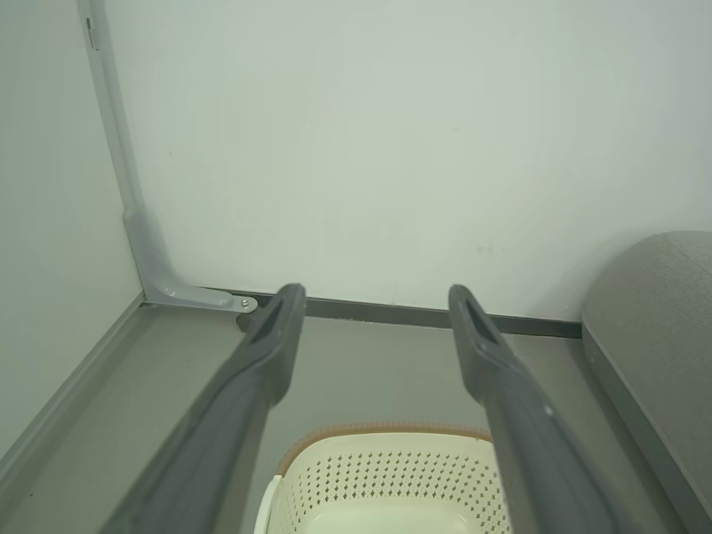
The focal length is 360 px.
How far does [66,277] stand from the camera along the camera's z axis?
1.679ft

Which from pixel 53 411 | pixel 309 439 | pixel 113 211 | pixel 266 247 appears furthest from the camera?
pixel 266 247

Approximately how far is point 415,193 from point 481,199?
121 millimetres

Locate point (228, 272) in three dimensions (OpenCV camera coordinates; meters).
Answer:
(-0.260, 0.012, 0.754)

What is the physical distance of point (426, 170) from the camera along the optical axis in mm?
626

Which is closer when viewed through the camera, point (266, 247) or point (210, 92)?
point (210, 92)

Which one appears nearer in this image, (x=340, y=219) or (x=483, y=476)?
(x=483, y=476)

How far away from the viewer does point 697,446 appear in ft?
1.43

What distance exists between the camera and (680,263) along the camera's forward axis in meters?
0.53

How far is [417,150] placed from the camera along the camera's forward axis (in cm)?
60.8

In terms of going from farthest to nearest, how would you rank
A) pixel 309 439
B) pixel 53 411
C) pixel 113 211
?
pixel 113 211, pixel 53 411, pixel 309 439

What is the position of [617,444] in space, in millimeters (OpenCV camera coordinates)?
(471, 320, 603)

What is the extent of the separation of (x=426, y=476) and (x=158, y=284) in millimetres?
578

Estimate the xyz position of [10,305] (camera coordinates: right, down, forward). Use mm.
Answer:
(-408, 45, 426)

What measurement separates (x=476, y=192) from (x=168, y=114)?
526mm

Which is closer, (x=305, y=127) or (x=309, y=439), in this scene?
(x=309, y=439)

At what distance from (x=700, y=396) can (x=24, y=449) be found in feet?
2.94

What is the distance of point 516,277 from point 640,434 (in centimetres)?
34.5

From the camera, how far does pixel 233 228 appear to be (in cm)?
69.8

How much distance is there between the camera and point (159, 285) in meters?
0.70

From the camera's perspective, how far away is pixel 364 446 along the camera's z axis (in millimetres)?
449

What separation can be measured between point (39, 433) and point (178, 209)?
0.40 metres

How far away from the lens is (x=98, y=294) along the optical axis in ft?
1.91
